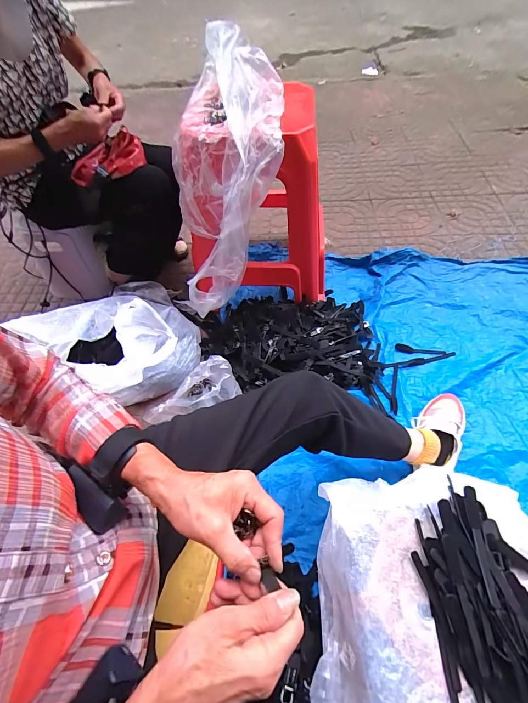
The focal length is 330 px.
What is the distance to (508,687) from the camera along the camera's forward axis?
385 mm

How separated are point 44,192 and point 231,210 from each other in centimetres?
57.3

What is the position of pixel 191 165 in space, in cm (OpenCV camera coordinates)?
(-16.3, -41.9, 75.5)

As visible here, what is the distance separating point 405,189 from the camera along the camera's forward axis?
4.881 feet

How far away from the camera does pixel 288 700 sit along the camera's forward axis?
1.582ft

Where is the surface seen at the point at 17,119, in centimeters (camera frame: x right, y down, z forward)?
(-58.5, -55.2, 79.4)

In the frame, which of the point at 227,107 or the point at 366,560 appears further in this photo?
the point at 227,107

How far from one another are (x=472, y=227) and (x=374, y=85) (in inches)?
61.90

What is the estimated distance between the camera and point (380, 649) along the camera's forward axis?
16.41 inches

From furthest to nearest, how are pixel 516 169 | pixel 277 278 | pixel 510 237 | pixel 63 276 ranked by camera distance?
pixel 516 169
pixel 510 237
pixel 63 276
pixel 277 278

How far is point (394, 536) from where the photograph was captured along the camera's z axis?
48.4 cm

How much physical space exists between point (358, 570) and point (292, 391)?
0.266 meters

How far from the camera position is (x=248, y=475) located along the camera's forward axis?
1.000 ft

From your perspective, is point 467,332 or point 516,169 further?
point 516,169

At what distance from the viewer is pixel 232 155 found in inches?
28.44

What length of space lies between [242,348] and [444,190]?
1.252 meters

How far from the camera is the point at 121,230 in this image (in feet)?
4.174

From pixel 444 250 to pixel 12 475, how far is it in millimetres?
1397

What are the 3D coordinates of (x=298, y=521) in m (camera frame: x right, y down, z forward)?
(0.075, 0.370, 0.729)

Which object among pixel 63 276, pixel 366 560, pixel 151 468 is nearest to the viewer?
pixel 151 468

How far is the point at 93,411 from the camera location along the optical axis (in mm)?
336

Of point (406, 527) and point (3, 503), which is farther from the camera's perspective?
point (406, 527)

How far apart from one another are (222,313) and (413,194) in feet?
3.445
